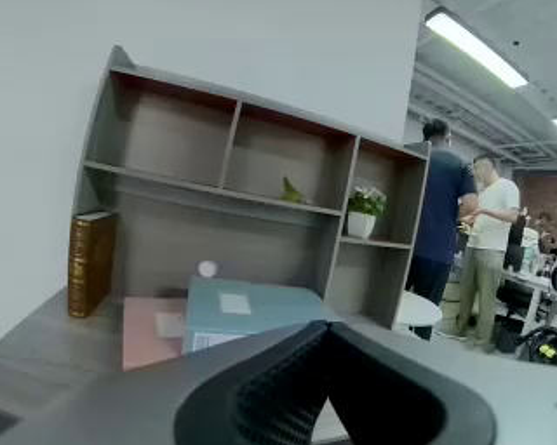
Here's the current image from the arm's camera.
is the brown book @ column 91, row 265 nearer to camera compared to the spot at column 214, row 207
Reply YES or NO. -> YES
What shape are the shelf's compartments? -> Rectangular
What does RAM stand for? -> Random access memory
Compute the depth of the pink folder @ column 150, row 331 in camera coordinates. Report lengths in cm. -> 47.2
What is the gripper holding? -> Nothing visible
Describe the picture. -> A gripper faces a grey desktop shelf with a brown book, a small potted plant, and pink and blue file boxes, while two people stand in an office behind it.
